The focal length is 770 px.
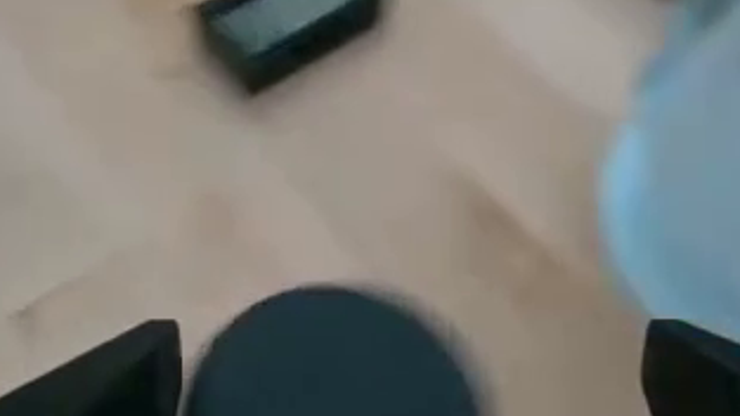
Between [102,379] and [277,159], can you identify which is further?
[277,159]

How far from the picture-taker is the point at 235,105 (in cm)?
26.2

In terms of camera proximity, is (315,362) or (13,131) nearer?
(315,362)

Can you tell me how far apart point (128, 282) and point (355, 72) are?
10.7cm

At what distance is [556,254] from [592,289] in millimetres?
15

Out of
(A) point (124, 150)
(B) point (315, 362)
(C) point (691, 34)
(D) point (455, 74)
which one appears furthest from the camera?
(D) point (455, 74)

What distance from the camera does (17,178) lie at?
9.53 inches

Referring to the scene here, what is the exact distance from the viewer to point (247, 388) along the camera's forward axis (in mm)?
116

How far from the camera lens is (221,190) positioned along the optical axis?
24.5cm

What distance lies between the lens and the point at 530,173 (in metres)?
0.256

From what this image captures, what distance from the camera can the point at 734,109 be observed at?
0.551 ft

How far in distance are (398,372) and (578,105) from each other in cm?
18.0

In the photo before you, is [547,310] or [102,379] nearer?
[102,379]

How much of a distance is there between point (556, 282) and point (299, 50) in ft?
0.375

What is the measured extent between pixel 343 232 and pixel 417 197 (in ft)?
0.089

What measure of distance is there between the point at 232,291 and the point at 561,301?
0.099 metres

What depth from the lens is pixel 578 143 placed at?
264 millimetres

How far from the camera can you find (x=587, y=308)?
0.233 meters

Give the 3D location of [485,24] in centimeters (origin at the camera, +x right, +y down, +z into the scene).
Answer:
(4.2, -6.8, 28.7)

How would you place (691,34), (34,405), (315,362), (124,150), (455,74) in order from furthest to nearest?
(455,74) → (124,150) → (691,34) → (315,362) → (34,405)

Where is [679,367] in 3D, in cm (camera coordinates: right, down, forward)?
(3.9, 2.0, 9.9)

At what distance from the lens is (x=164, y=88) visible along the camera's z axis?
0.263 metres

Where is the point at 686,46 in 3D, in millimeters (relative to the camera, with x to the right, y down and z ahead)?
(85, -44, 211)
